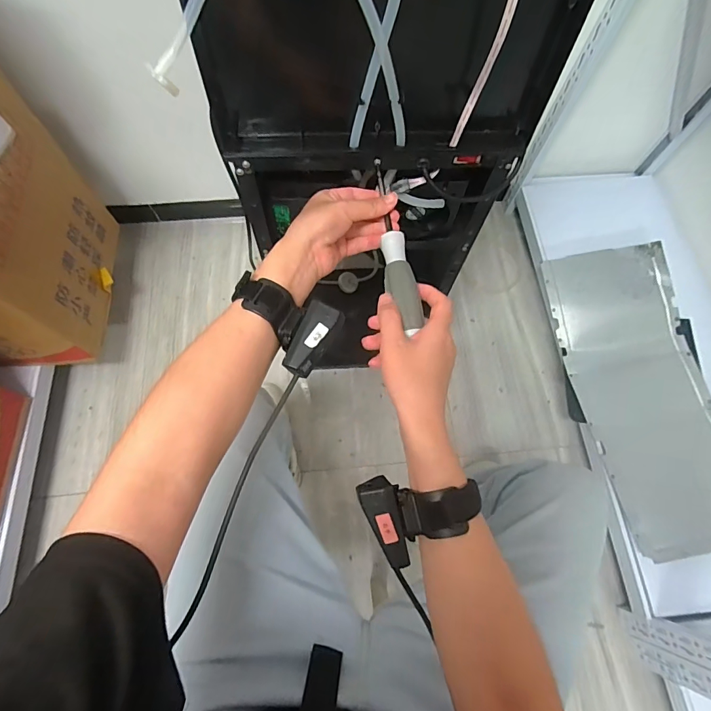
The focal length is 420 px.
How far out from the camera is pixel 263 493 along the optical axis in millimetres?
518

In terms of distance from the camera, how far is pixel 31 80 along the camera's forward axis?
86.0 centimetres

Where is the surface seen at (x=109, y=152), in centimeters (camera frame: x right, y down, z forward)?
(-63.7, -52.8, 106.3)

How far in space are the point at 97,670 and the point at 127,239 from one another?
1251mm

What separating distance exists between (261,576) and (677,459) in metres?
1.046

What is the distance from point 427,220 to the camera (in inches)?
23.64

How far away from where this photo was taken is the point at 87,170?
106.4 cm

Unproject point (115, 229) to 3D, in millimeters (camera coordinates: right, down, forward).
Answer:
(-626, -330, 1077)

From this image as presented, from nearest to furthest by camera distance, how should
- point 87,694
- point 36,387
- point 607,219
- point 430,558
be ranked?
point 87,694 < point 430,558 < point 36,387 < point 607,219

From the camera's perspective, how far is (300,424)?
108.2 centimetres

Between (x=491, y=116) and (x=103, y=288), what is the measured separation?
94.7cm

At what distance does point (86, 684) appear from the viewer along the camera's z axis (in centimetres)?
21.0

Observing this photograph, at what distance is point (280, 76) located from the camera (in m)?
0.546

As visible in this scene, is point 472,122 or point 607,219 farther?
point 607,219

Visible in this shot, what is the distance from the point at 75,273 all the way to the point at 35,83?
41.3 cm

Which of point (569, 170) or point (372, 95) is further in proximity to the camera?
point (569, 170)

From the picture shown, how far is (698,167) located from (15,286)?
1.680 meters

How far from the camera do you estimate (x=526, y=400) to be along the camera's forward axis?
1.130 m

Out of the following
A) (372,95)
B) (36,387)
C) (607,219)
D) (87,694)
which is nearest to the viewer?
(87,694)

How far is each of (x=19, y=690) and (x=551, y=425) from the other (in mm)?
1137

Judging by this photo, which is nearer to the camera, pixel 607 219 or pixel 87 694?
pixel 87 694

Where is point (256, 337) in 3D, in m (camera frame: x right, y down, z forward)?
(-0.085, -0.016, 0.360)

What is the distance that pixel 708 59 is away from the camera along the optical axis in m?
1.037
